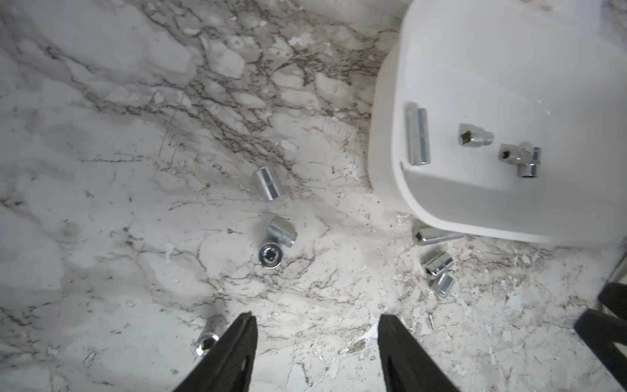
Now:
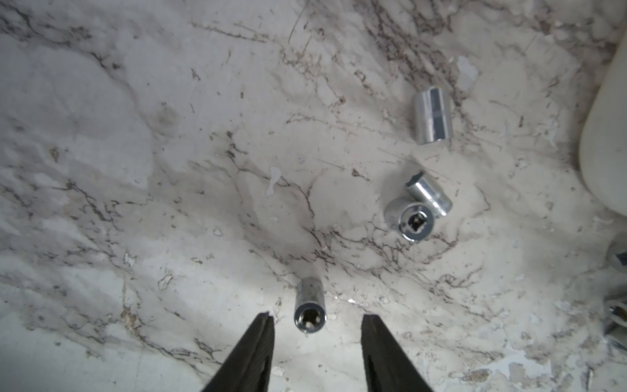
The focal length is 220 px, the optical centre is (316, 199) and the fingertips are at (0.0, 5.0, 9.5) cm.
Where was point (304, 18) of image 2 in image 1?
[168, 139]
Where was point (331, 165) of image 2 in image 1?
[211, 230]
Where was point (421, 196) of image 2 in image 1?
[275, 235]
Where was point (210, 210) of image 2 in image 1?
[120, 289]
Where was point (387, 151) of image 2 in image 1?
[249, 210]
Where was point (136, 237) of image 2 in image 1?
[56, 330]
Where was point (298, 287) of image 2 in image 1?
[205, 326]
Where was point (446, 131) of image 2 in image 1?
[278, 191]
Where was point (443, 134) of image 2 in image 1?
[276, 194]
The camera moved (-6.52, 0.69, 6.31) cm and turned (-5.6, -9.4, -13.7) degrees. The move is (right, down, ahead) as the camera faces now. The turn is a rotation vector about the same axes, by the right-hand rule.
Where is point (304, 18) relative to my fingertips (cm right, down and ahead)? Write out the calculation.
In image 1: (168, 139)
Lens distortion: small
Without the rotation = (168, 139) rotated by (5.6, 9.4, 13.7) degrees = (230, 93)
Parallax in y = 93 - 18 = 75 px
Pixels from centre = 93 - 199 = -106 px
Depth = (focal length × move down - pixels from centre × move ahead) / parallax = (220 × 0.69 - (-106) × 6.31) / 75 = (151.8 - (-668.86)) / 75 = 820.66 / 75 = 10.9 cm
Right of the camera ≈ -0.6 cm
Down from the camera ≈ -8.5 cm
From the fingertips = (right, down, depth) - fingertips = (-0.6, -8.5, 10.9) - (0.0, 5.0, 9.5) = (-0.6, -13.5, 1.4) cm
Between the fingers? no
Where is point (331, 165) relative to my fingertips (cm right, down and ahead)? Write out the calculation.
In image 1: (211, 230)
Lens distortion: small
Without the rotation = (211, 230) rotated by (5.6, 9.4, 13.7) degrees = (251, 187)
Parallax in x = 251 - 331 = -80 px
Pixels from centre = 251 - 316 = -65 px
Depth = (focal length × move right - pixels from centre × move ahead) / parallax = (220 × (-6.52) - (-65) × 6.31) / (-80) = (-1434.4 - (-410.15)) / (-80) = -1024.25 / (-80) = 12.8 cm
Right of the camera ≈ 0.9 cm
Down from the camera ≈ -1.8 cm
From the fingertips = (right, down, depth) - fingertips = (0.9, -1.8, 12.8) - (0.0, 5.0, 9.5) = (0.9, -6.8, 3.3) cm
Between the fingers? no
